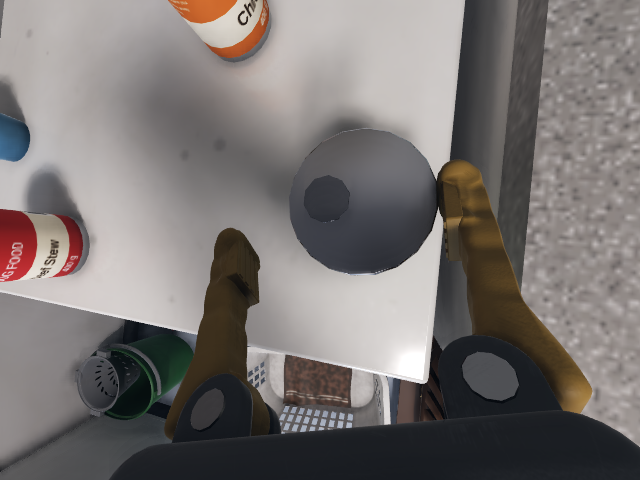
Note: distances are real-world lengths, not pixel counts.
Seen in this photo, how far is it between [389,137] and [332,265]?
6.7 centimetres

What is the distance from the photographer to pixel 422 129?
0.708 ft

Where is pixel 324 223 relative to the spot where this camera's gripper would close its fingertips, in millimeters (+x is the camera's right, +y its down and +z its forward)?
(-7, 3, -9)

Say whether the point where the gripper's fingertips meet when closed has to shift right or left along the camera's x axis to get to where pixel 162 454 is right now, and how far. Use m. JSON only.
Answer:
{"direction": "left", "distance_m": 0.039}

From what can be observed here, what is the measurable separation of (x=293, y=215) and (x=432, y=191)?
0.068 m

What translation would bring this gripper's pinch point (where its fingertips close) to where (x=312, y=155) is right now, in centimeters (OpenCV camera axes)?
(-1.3, -3.2, -0.6)

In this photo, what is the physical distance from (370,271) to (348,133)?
0.069 meters

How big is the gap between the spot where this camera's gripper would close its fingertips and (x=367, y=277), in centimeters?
10.4

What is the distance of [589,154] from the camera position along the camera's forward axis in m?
0.138

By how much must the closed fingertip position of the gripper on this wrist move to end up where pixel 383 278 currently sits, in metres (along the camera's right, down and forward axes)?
(0.047, 0.045, 0.085)

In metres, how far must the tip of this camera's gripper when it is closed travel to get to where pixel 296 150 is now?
0.135

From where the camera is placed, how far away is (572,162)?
0.140 metres

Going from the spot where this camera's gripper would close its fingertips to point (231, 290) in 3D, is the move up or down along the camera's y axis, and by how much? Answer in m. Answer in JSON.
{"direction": "down", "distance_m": 0.033}

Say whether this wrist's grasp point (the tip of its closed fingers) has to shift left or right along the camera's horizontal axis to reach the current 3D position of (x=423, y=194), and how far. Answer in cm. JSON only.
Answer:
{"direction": "right", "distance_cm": 3.8}

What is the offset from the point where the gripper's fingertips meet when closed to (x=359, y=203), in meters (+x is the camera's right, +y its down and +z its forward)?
(0.010, -0.007, -0.013)

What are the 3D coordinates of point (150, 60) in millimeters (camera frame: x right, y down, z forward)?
(-195, -206, 288)

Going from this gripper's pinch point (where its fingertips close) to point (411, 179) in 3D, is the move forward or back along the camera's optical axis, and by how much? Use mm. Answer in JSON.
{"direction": "back", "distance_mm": 18}

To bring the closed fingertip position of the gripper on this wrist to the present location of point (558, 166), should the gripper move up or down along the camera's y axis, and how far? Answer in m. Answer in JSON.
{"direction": "up", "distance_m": 0.030}

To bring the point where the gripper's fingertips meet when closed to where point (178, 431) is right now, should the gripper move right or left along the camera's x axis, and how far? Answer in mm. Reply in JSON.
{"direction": "left", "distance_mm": 43}

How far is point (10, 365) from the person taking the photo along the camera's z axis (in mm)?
875
